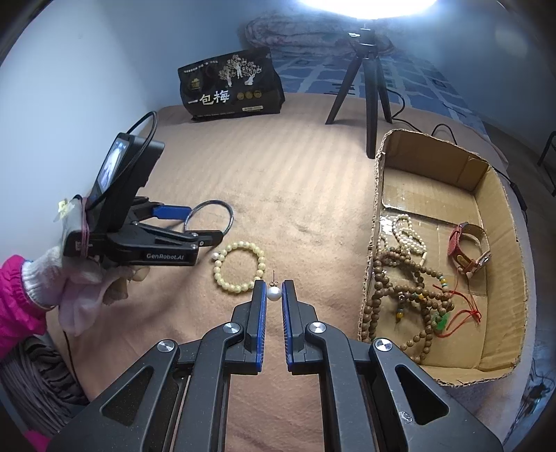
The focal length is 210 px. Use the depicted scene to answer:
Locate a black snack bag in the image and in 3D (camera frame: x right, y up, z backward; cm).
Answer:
(231, 87), at (-9.2, 31.2, -38.2)

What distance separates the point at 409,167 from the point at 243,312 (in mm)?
280

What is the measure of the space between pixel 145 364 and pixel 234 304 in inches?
6.14

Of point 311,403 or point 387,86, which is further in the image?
point 387,86

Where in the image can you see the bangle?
(208, 216)

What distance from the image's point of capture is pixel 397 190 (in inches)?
9.15

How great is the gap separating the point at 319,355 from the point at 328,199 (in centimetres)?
21.2

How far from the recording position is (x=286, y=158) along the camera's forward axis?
31.6cm

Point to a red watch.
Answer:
[469, 249]

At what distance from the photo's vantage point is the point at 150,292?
23.1 cm

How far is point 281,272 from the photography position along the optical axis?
21.5 centimetres

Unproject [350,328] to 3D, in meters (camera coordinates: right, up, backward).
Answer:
(0.070, -0.089, -0.171)

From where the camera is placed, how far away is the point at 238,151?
351 mm

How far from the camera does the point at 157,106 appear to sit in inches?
22.44

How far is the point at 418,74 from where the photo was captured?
1.788 ft

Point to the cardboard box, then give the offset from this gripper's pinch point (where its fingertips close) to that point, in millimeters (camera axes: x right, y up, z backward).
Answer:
(378, 195), offset (93, 69, -46)

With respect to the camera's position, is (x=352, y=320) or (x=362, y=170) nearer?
(x=352, y=320)

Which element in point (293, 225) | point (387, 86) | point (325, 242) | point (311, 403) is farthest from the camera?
point (387, 86)

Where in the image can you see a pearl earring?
[274, 292]

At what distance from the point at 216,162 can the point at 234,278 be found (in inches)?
8.49

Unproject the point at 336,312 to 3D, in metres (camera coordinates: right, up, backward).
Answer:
(0.059, -0.076, -0.183)

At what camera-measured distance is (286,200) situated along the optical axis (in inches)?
10.57

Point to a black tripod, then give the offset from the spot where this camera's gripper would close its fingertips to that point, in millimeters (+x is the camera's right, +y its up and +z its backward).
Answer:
(368,83), offset (136, 251, -106)
